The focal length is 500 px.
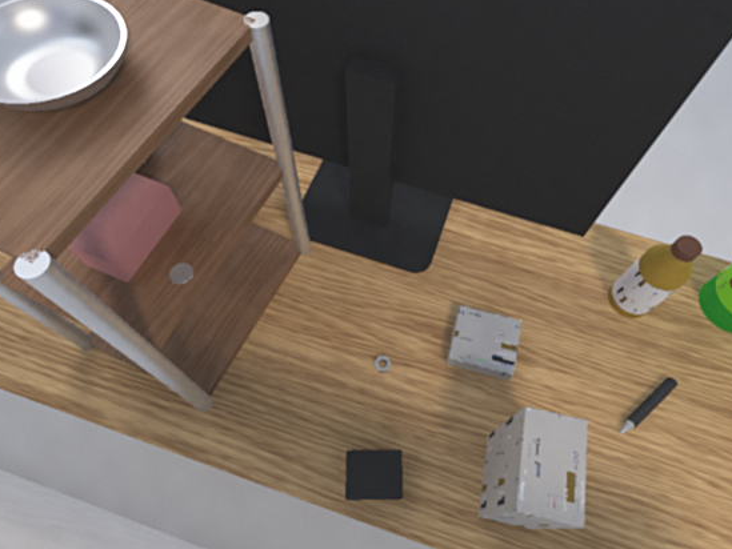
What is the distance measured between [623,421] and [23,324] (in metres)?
0.805

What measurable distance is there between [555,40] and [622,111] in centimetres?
10.0

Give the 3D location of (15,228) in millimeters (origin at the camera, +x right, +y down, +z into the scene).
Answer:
(-219, -29, 321)

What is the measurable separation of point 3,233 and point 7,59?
0.150 metres

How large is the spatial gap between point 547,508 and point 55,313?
22.27 inches

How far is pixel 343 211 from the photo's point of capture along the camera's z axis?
0.763 meters

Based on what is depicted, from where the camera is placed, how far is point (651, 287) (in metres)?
0.618

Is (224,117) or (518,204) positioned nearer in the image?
(518,204)

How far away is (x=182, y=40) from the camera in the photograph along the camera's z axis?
402 millimetres

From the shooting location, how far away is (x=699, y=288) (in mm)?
716

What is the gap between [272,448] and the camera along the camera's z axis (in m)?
0.612

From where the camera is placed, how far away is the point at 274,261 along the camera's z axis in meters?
0.719

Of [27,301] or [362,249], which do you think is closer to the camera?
[27,301]

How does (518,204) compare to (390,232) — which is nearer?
(518,204)

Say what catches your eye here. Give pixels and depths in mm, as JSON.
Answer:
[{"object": "bowl", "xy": [42, 51], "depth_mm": 389}, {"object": "box", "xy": [484, 343], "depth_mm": 648}, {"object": "monitor", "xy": [467, 83], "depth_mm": 510}, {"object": "bottle", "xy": [654, 277], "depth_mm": 605}]

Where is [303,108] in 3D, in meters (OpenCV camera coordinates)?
(-0.078, -0.208, 0.629)

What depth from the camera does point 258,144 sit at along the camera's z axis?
835 mm

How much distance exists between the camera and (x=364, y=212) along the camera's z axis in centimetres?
73.2
